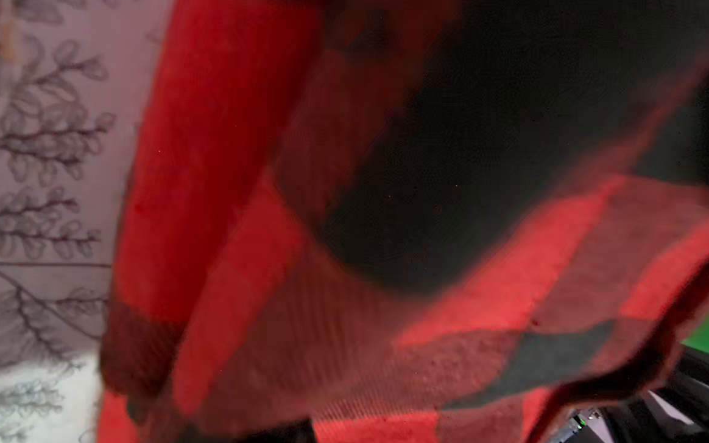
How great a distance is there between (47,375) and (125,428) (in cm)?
2.5

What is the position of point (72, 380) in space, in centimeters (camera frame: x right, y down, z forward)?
(-6.0, 3.2, 8.1)

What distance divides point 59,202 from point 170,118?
22mm

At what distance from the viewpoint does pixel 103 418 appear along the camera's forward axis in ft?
0.305

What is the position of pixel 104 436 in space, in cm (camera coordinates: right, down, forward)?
(-6.2, 5.0, 9.6)

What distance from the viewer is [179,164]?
0.198ft

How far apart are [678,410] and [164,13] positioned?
0.243 m

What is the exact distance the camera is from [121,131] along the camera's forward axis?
0.058 metres

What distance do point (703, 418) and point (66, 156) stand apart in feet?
0.801

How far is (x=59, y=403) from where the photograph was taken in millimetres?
83

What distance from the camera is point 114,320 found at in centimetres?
7.5

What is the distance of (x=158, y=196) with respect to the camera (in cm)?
6.3

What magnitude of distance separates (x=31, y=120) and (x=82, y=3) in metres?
0.017

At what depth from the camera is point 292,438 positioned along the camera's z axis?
0.083 meters

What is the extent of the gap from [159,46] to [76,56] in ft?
0.036

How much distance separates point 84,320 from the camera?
7.4 centimetres

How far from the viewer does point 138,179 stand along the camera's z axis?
0.205 ft

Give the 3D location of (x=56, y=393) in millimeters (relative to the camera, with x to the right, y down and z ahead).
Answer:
(-64, 34, 81)
